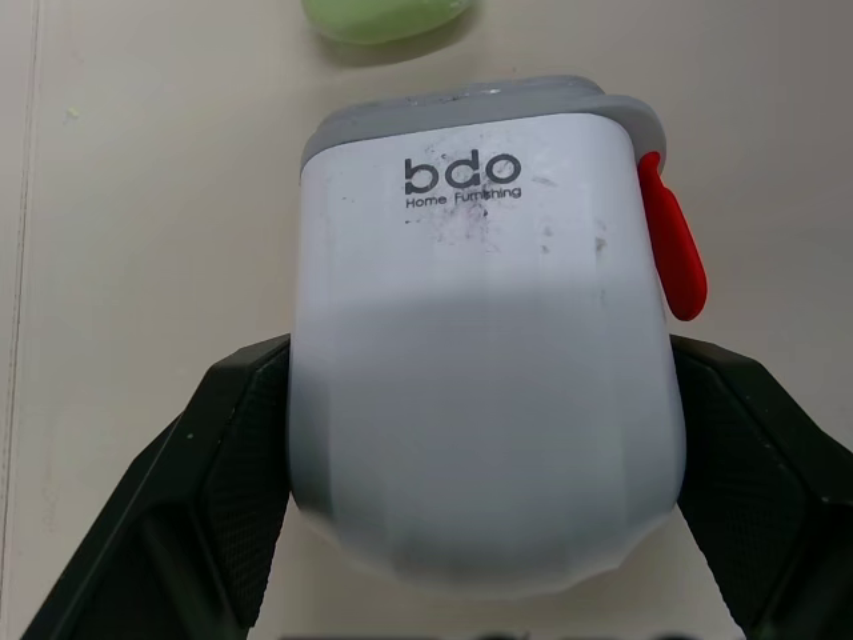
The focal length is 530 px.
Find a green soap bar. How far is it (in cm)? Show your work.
Position in the image: (348, 20)
Edges: (312, 22), (445, 22)
Size in pixels = 445 - 312 = 133 px
Physical size ≈ 3.6 cm
Depth = focal length × physical size / size in pixels = 530 × 3.6 / 133 = 14.3 cm
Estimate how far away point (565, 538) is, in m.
0.07
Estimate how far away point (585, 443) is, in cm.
6.9
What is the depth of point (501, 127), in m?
0.09
